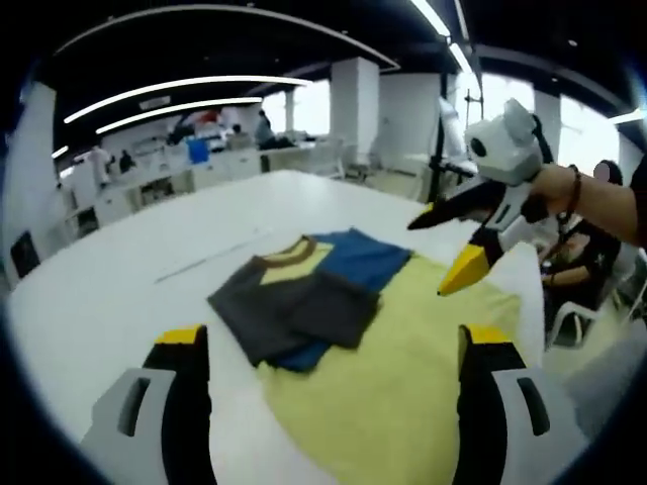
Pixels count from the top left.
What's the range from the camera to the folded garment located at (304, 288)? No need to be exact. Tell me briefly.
Around 0.31 meters.
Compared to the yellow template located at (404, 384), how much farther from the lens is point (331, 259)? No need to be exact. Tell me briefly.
By about 0.20 meters.
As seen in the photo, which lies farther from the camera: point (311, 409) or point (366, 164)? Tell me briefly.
Point (366, 164), I'd say.
